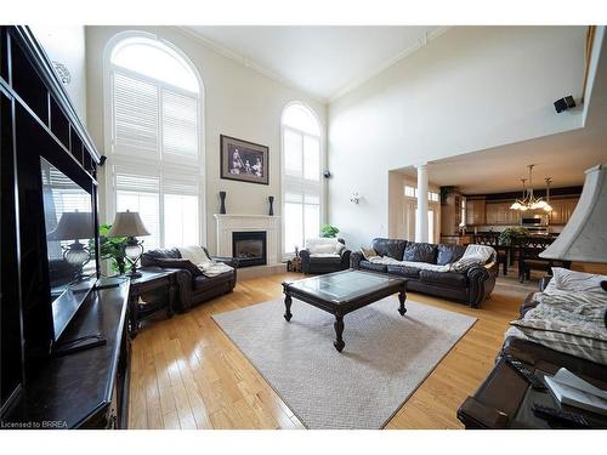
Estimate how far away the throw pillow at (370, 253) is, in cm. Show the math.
Opposite edges: (361, 248), (378, 256)
Physical size: about 39.8 cm
Size in the image = sqrt((378 - 361)^2 + (256 - 248)^2) = 19 px
Focal length: about 220 px
Depth = focal length * physical size / size in the image = 220 * 39.8 / 19 = 460.8 cm
